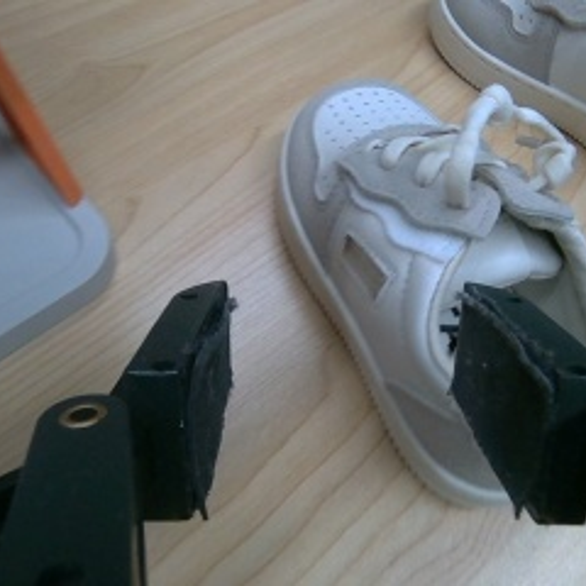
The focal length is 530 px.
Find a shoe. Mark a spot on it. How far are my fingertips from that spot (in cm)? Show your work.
Where the fingertips would meet: at (338, 328), depth ≈ 11.4 cm
Shoe: at (413, 216), depth ≈ 14.4 cm
Forward = object depth - fingertip depth = 14.4 - 11.4 = 3.0 cm
Right of the fingertips ≈ 2.3 cm
Down from the fingertips ≈ -2.9 cm
Distance = √(forward² + right² + down²) = √(3.0² + 2.3² + (-2.9)²) = 4.8 cm
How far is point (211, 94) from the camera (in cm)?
24.2
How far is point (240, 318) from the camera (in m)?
0.192
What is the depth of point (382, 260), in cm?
14.8
